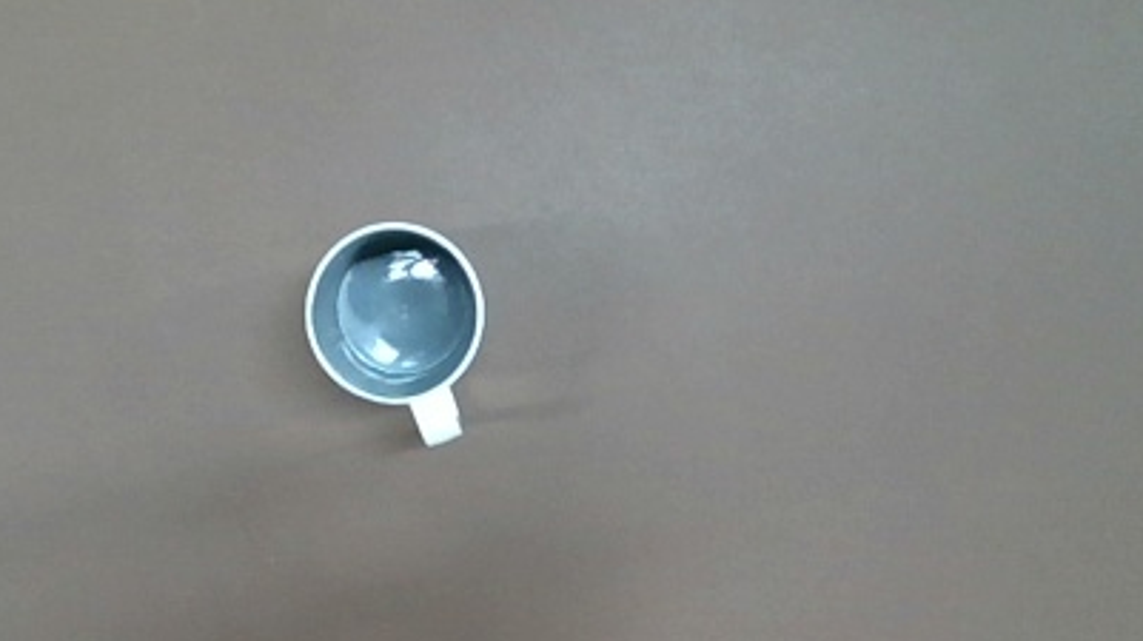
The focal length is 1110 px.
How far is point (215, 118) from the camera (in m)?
0.581
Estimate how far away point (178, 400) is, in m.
0.610
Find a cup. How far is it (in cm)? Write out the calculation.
Pixel: (394, 311)
Opposite edges: (376, 399), (414, 226)
Span in the image = sqrt((414 - 376)^2 + (399 - 226)^2) = 177 px
Real span: about 9.0 cm
Distance from the camera = focal length * real span / span in the image = 1110 * 9.0 / 177 = 56.4 cm
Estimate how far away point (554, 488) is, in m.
0.615
